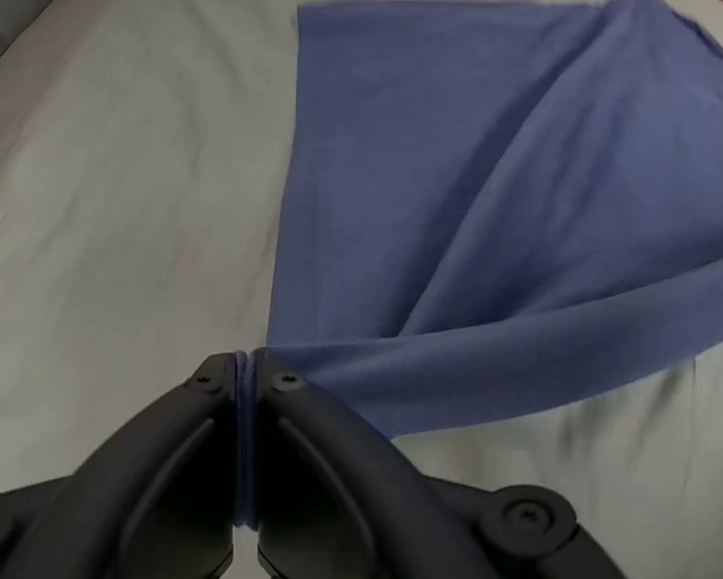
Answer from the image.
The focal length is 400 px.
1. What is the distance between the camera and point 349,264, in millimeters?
~246 millimeters.
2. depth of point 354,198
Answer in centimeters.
~26.4 centimeters.
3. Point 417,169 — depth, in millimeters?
~273 millimeters.
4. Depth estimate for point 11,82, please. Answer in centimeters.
~33.5 centimeters.
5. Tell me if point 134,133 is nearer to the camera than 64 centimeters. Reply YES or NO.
YES.
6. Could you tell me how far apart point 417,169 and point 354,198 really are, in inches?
~2.0 inches.
